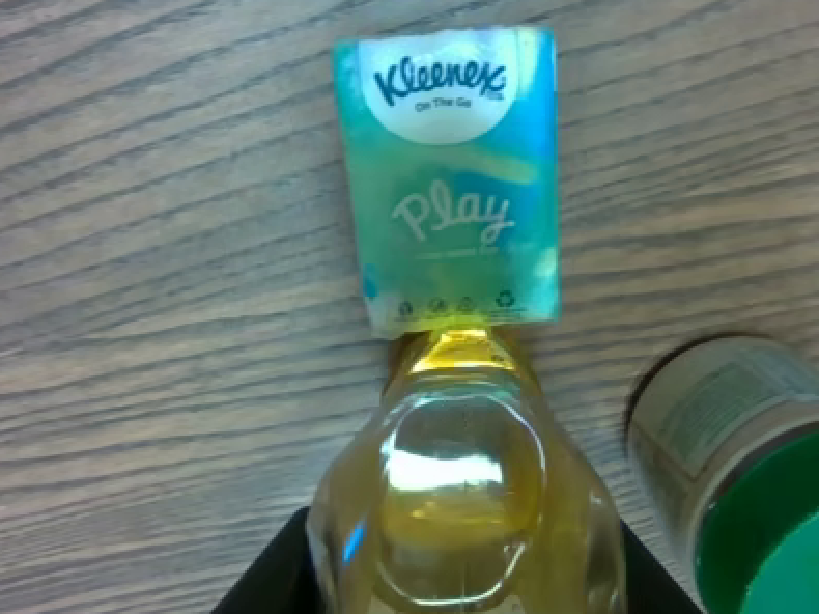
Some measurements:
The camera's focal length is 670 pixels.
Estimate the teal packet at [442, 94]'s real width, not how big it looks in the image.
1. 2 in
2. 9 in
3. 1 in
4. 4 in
1
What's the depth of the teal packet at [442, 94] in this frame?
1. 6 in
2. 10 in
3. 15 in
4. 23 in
1
